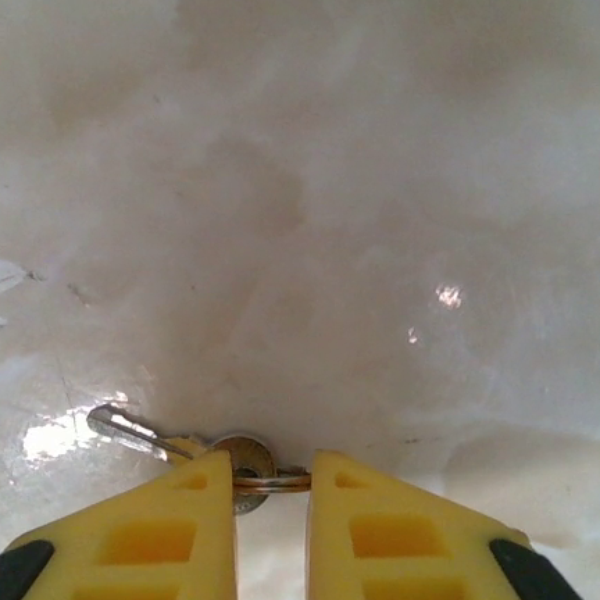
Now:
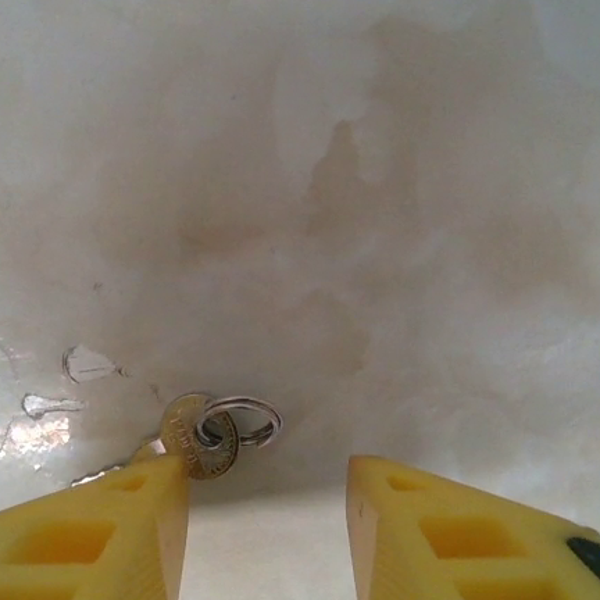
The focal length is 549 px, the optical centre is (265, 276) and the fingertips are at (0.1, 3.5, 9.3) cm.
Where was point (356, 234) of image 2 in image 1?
[251, 54]
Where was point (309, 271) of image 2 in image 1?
[206, 114]
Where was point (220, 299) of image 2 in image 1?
[114, 170]
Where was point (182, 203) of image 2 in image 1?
[39, 66]
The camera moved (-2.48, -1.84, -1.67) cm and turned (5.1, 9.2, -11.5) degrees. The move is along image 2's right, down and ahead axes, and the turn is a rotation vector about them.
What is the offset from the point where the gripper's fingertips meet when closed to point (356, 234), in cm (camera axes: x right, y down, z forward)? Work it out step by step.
Same point in image 1: (251, 54)
Lens distortion: small
Corrected for the turn = (251, 54) rotated by (-5.1, -9.2, 11.5) degrees = (203, 100)
Shift in x = 203 − 356 = -153 px
Pixels from centre = 203 − 265 = -62 px
Depth = (focal length × move right − pixels from centre × move ahead) / shift = (549 × (-2.48) − (-62) × (-1.67)) / (-153) = (-1361.52 − 103.54) / (-153) = -1465.06 / (-153) = 9.6 cm
Right of the camera = (x − centre x) × depth / focal length = (356 − 265) × 9.6 / 549 = 1.6 cm
Down from the camera = (y − centre y) × depth / focal length = (234 − 276) × 9.6 / 549 = -0.7 cm
From the fingertips = (right, down, depth) − fingertips = (1.6, -0.7, 9.6) − (0.1, 3.5, 9.3) = (1.5, -4.2, 0.3) cm
Between the fingers? no
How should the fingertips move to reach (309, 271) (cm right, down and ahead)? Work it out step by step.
Same point in image 1: (206, 114)
Lens distortion: small
Corrected for the turn = (206, 114) rotated by (-5.1, -9.2, 11.5) degrees = (147, 145)
Shift in x = 147 − 309 = -162 px
Pixels from centre = 147 − 265 = -118 px
Depth = (focal length × move right − pixels from centre × move ahead) / shift = (549 × (-2.48) − (-118) × (-1.67)) / (-162) = (-1361.52 − 197.06) / (-162) = -1558.58 / (-162) = 9.6 cm
Right of the camera = (x − centre x) × depth / focal length = (309 − 265) × 9.6 / 549 = 0.8 cm
Down from the camera = (y − centre y) × depth / focal length = (271 − 276) × 9.6 / 549 = -0.1 cm
From the fingertips = (right, down, depth) − fingertips = (0.8, -0.1, 9.6) − (0.1, 3.5, 9.3) = (0.7, -3.6, 0.3) cm
Between the fingers? no
